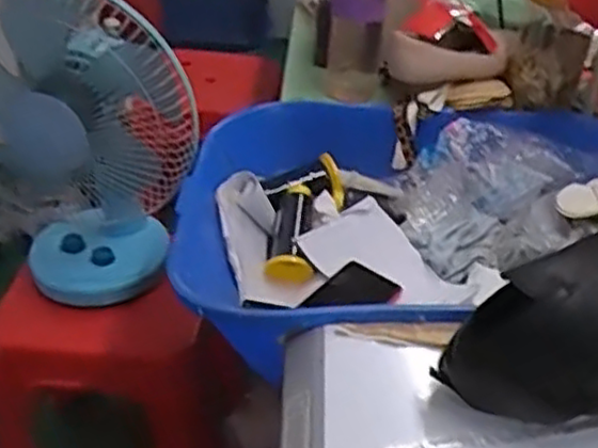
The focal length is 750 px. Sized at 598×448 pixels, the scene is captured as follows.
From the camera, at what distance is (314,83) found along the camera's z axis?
1197 millimetres

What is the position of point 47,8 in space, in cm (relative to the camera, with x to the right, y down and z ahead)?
(-27.5, -23.4, 86.4)

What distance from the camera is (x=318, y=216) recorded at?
39.40 inches

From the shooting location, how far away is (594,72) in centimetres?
107.3

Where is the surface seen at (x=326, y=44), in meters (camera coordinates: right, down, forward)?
(0.041, -0.257, 1.115)

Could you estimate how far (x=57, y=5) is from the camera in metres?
0.859

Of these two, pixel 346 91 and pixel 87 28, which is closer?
pixel 87 28

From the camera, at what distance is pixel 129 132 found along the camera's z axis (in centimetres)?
96.1

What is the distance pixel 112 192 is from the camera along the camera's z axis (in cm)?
103.2

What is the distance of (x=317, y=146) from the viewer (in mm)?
1025

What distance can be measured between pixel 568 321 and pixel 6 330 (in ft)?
2.686

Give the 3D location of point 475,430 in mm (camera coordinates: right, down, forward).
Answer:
(141, 164, 574)

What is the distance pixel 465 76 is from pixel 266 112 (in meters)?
0.285

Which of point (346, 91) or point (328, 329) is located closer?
point (328, 329)

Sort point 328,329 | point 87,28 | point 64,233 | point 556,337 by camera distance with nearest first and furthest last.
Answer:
point 556,337, point 328,329, point 87,28, point 64,233

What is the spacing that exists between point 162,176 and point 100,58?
0.522 ft

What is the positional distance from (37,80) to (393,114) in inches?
18.22

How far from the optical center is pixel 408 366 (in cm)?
62.8

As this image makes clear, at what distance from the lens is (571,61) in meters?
1.040

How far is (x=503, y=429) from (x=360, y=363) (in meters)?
0.131

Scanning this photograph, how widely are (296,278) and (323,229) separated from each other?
7.1 centimetres

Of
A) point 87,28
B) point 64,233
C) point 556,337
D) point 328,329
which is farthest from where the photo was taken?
point 64,233

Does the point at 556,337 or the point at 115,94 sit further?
the point at 115,94
